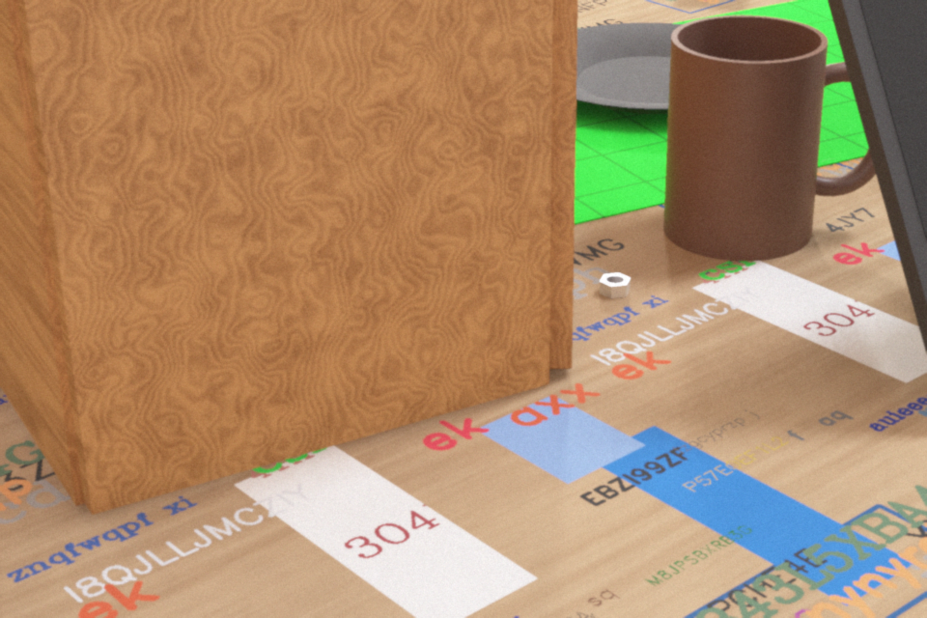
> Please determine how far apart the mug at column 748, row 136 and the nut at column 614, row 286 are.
9.6 cm
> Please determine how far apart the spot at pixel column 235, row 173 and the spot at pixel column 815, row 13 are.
68.3 cm
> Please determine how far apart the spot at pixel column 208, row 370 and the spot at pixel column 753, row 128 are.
30.5 cm
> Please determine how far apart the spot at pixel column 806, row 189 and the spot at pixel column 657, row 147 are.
15.2 cm
